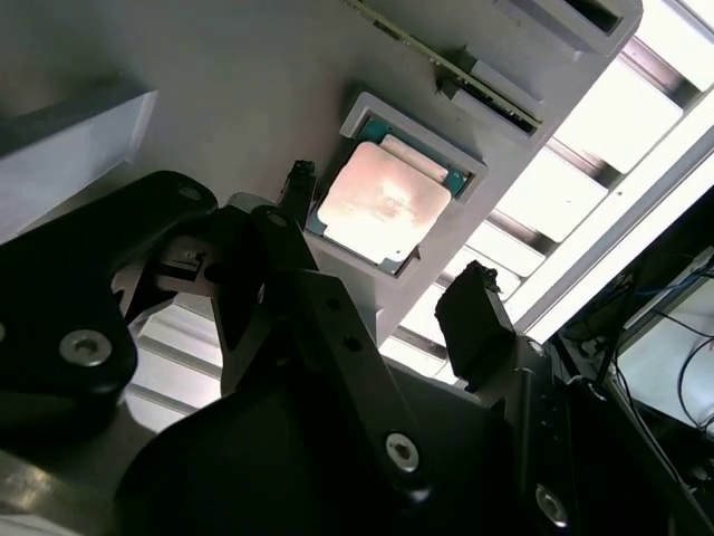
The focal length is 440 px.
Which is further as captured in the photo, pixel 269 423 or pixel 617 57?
pixel 617 57

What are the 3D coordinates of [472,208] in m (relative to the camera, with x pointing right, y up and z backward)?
(0.051, 0.025, -0.191)

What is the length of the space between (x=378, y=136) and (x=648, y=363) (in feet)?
4.356

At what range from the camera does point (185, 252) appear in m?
0.099

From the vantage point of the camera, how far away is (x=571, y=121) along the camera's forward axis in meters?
0.178

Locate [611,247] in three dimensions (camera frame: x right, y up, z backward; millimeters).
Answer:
(123, 9, -210)

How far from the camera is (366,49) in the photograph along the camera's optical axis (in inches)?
6.29

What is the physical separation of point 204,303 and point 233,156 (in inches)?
3.33

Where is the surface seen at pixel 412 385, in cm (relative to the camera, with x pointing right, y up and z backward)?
(1.1, -2.3, -8.6)

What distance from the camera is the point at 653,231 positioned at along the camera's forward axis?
204 millimetres

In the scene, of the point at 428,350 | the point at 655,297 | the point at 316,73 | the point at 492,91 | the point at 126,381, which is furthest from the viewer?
the point at 655,297

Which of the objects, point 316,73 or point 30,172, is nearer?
point 30,172

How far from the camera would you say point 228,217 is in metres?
0.109

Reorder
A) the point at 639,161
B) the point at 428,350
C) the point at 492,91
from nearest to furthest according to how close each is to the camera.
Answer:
1. the point at 492,91
2. the point at 639,161
3. the point at 428,350

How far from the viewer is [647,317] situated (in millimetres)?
1121

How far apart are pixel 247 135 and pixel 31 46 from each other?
0.273 feet

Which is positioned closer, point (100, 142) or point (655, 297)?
point (100, 142)

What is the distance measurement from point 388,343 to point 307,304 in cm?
16.7

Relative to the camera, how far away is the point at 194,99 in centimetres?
17.1

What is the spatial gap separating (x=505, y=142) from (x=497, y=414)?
0.395 ft

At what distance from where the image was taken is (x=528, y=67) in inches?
6.35

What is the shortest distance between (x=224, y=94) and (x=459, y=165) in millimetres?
94

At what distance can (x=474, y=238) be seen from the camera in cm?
20.7
